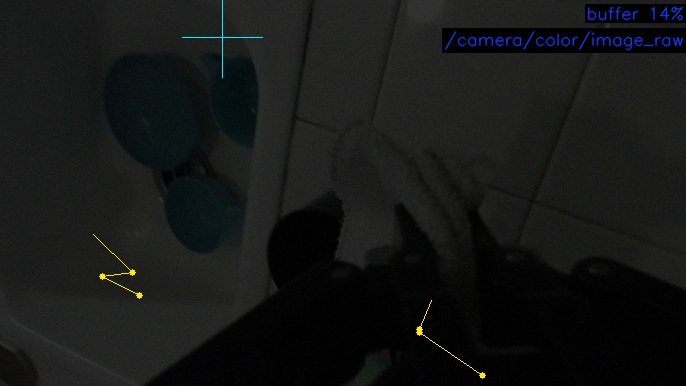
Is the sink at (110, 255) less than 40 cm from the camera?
Nope
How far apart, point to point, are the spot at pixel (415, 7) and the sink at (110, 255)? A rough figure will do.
63 cm
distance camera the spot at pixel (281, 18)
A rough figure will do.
34 cm
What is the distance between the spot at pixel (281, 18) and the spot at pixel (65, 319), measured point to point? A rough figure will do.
51 cm
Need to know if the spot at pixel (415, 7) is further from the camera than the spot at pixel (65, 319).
Nope
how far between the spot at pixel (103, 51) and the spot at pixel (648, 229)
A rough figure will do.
65 cm
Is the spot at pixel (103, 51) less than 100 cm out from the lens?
Yep
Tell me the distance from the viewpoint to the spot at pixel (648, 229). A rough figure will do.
28 cm
